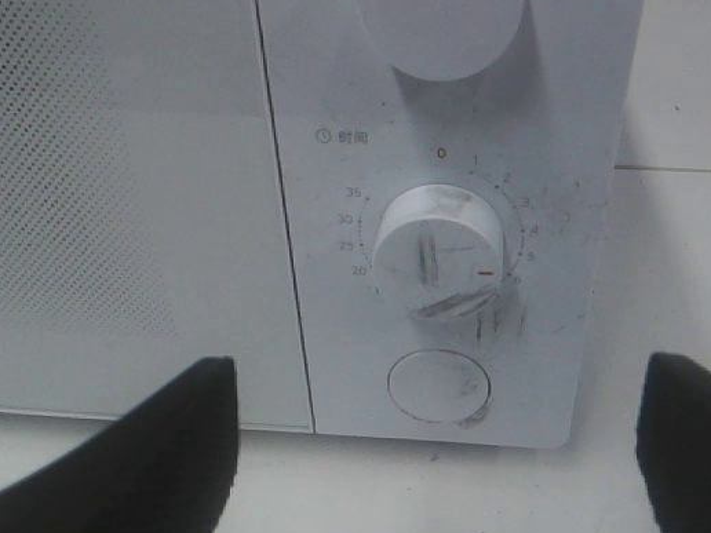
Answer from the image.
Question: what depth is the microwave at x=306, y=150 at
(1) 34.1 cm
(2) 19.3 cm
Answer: (2)

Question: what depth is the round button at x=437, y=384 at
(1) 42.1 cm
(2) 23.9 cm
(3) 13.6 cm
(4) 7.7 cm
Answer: (2)

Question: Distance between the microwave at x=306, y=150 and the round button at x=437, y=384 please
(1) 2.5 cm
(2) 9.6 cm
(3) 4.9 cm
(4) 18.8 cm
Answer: (2)

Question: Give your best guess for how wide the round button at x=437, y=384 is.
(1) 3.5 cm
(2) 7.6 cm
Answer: (1)

